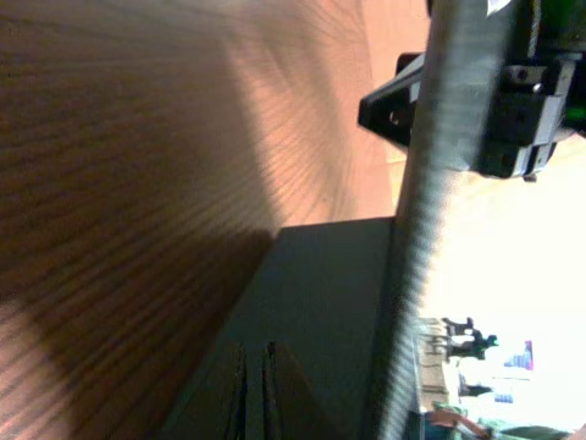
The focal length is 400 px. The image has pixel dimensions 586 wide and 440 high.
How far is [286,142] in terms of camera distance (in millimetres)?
326

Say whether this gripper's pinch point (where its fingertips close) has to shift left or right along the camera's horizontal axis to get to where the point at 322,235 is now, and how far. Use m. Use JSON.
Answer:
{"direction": "right", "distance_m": 0.028}

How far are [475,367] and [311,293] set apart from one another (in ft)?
8.028

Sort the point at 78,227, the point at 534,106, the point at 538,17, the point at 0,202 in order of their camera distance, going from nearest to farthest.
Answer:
1. the point at 0,202
2. the point at 78,227
3. the point at 534,106
4. the point at 538,17

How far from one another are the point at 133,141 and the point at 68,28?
0.150ft

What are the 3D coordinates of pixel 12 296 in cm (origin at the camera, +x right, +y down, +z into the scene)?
(-8.1, 2.2, 10.7)

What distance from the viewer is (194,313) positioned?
18.8 cm

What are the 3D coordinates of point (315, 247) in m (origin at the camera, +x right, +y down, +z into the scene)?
(0.013, 0.017, 0.248)

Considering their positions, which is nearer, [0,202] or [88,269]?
[0,202]

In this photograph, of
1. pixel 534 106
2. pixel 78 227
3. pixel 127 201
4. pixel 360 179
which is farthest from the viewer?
pixel 360 179

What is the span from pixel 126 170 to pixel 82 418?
3.56 inches

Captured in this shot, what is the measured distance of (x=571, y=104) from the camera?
0.290m

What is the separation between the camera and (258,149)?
27.5 cm

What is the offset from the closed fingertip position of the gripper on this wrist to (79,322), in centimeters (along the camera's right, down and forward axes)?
(-6.2, 0.0, 3.2)

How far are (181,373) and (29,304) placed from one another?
81 millimetres

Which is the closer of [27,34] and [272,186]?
[27,34]

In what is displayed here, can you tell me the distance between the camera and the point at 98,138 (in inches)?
5.59

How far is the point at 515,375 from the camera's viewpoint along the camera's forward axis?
7.147 feet

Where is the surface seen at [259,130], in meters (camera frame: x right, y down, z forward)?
(-0.024, -0.063, 0.279)

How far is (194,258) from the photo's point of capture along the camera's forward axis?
192 mm

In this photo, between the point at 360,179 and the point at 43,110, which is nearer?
the point at 43,110

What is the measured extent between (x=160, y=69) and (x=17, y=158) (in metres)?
0.089

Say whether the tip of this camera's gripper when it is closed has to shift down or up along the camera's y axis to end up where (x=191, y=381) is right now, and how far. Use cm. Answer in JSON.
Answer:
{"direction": "down", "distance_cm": 4.1}

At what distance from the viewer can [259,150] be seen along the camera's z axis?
275mm

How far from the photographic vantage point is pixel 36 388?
0.361 feet

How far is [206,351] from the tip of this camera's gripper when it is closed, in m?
0.109

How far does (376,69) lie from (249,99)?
0.680 m
